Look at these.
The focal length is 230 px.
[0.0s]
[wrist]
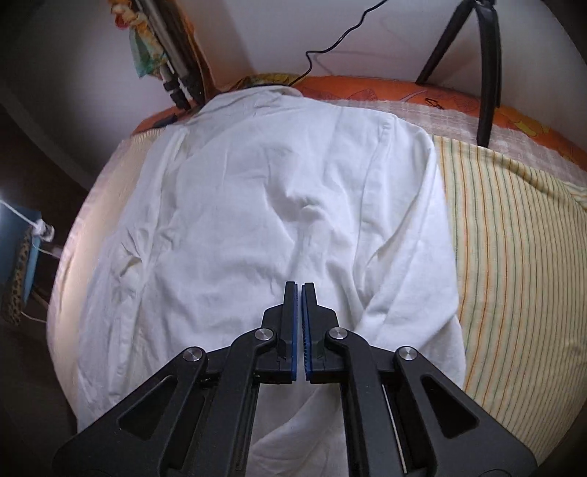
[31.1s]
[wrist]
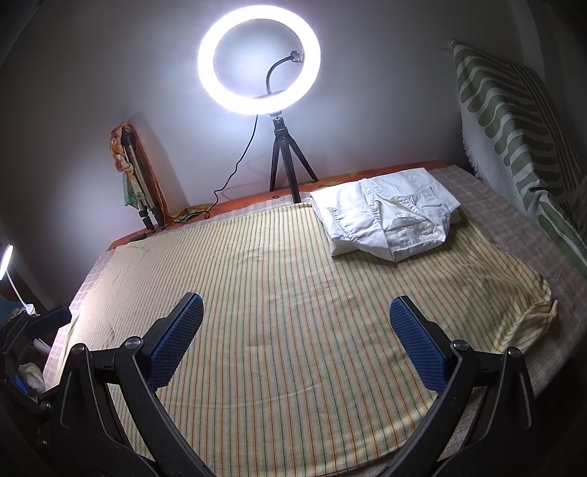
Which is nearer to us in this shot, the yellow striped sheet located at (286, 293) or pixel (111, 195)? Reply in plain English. Of the yellow striped sheet located at (286, 293) and pixel (111, 195), the one in front from the camera's view is the yellow striped sheet located at (286, 293).
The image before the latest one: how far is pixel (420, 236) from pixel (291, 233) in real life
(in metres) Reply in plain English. The actual distance between pixel (291, 233) and pixel (420, 236) is close to 0.086 m.
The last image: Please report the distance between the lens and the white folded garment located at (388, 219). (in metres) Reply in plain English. The white folded garment located at (388, 219) sits 0.349 m from the camera.
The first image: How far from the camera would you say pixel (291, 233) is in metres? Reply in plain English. The camera is separated from pixel (291, 233) by 0.158 m.
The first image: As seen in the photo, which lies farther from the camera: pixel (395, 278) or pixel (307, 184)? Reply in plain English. Between pixel (307, 184) and pixel (395, 278), the one that lies farther from the camera is pixel (307, 184).
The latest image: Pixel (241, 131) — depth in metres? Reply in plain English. From where the picture was taken, pixel (241, 131) is about 0.515 m away.
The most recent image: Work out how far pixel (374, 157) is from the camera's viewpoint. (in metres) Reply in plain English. The photo places pixel (374, 157) at a depth of 0.591 m.
